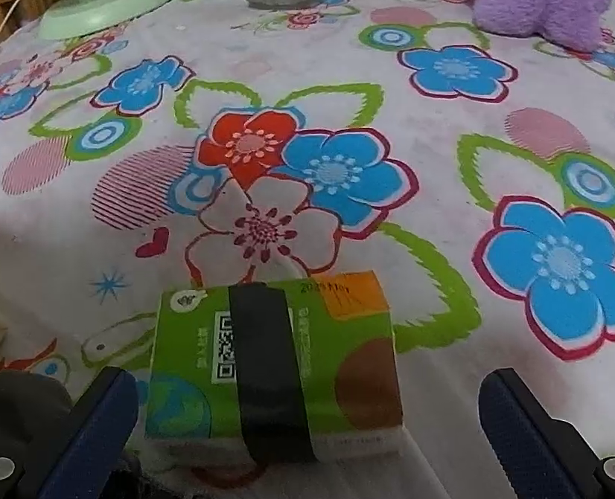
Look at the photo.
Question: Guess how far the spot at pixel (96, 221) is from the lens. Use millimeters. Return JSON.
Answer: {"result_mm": 204}

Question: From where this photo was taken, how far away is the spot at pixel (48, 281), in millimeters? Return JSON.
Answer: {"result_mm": 181}

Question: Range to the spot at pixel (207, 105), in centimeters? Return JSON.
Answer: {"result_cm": 26.6}

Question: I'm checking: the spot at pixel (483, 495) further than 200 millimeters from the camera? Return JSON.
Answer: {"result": false}

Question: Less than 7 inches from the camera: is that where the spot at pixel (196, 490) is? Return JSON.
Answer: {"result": true}

